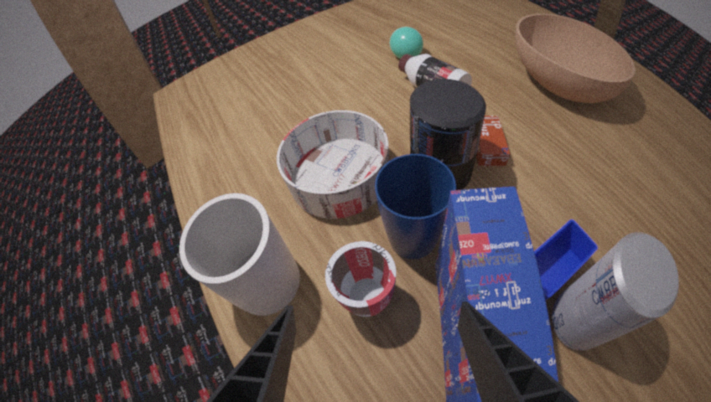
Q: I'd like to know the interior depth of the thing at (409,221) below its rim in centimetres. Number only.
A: 8.5
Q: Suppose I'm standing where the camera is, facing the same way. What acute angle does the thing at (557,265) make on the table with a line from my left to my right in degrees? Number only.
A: 30
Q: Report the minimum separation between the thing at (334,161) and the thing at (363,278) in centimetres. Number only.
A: 6.6
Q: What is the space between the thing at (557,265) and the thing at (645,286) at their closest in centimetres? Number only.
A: 0.6
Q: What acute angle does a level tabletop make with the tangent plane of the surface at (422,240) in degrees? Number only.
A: 85
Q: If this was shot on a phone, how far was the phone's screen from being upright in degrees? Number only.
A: 55
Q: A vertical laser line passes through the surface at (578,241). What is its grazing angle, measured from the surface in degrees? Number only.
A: 0
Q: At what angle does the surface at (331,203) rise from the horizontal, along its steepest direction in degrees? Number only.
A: 89
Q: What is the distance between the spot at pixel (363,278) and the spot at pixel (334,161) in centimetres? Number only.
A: 16.0
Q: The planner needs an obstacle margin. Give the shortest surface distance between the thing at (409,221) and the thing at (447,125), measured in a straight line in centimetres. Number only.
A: 2.4
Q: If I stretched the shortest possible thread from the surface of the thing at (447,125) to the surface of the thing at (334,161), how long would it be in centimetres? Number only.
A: 2.3
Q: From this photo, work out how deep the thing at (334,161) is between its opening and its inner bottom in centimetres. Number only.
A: 4.6
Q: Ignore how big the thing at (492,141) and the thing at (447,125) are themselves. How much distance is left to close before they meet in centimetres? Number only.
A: 1.1
